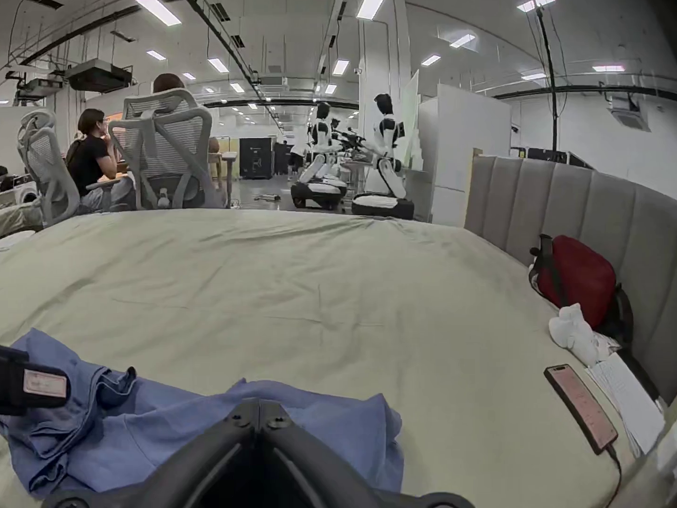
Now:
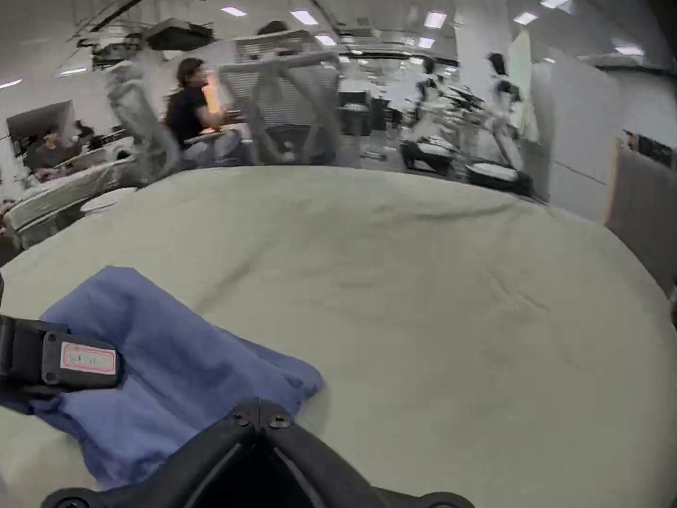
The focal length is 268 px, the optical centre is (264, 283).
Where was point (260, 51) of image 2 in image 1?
[143, 109]
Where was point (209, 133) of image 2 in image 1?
[104, 180]
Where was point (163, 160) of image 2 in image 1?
[65, 205]
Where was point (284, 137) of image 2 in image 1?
[160, 184]
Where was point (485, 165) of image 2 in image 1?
[368, 197]
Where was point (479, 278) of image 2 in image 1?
[259, 276]
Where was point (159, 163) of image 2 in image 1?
[62, 207]
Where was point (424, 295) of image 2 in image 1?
[199, 290]
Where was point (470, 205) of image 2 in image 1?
[300, 227]
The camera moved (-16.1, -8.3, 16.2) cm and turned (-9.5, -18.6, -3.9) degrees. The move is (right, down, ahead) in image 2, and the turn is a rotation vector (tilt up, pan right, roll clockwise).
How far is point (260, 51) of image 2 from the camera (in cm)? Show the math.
In image 1: (143, 109)
Lens distortion: too large to triangulate
Depth ≈ 76.6 cm
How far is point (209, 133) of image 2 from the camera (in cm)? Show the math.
In image 1: (104, 180)
Lens distortion: too large to triangulate
Depth ≈ 137.9 cm
